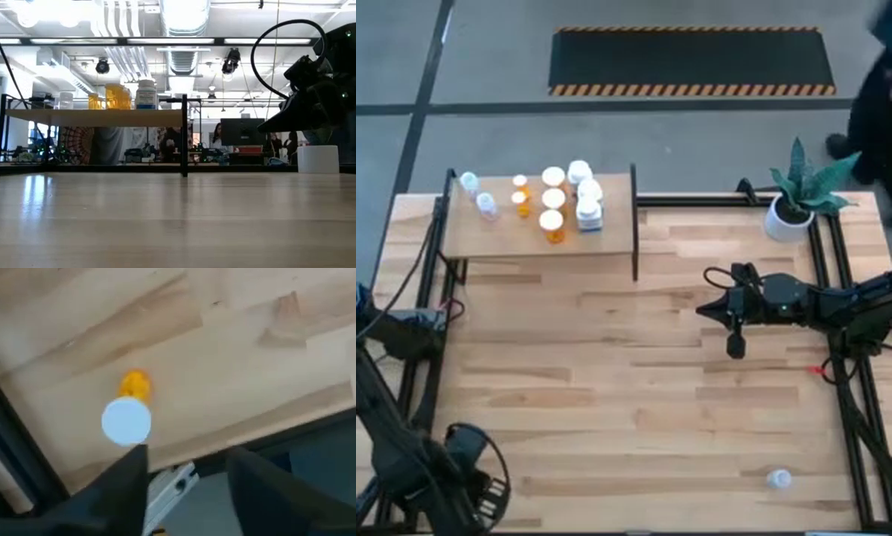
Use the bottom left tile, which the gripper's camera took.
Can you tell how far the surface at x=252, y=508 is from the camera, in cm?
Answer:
Roughly 8.4 centimeters.
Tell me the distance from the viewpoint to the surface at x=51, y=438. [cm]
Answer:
Roughly 23.0 centimeters.
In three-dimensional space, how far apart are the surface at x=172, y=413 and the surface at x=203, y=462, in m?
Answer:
Roughly 0.052 meters.
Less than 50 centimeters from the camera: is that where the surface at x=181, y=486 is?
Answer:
Yes.
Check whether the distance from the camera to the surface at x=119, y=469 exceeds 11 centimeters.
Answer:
No.
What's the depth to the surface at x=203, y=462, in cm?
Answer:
Roughly 24.8 centimeters.
